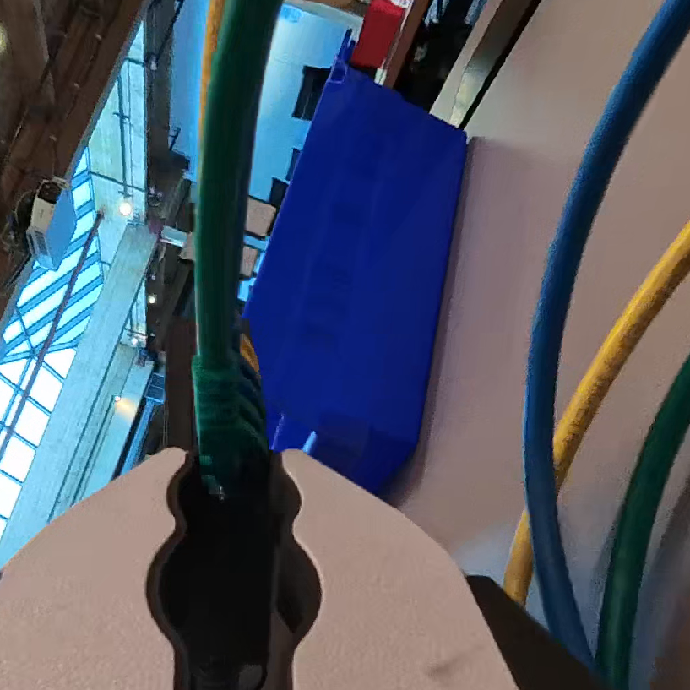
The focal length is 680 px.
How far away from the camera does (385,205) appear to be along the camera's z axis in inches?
17.29

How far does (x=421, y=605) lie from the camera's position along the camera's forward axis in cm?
8.7

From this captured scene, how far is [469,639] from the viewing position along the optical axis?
0.267ft

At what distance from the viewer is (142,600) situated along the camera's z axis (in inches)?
3.20

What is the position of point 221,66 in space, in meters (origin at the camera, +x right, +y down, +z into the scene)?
(-0.016, -0.031, 0.088)

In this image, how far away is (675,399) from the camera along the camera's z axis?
0.487 feet

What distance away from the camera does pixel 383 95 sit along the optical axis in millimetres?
499

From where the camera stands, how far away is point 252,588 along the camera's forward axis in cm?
13.9

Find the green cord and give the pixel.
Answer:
[226, 181]

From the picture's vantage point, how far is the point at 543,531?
0.146 m

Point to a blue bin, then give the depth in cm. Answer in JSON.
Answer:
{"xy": [353, 286], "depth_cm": 38.7}
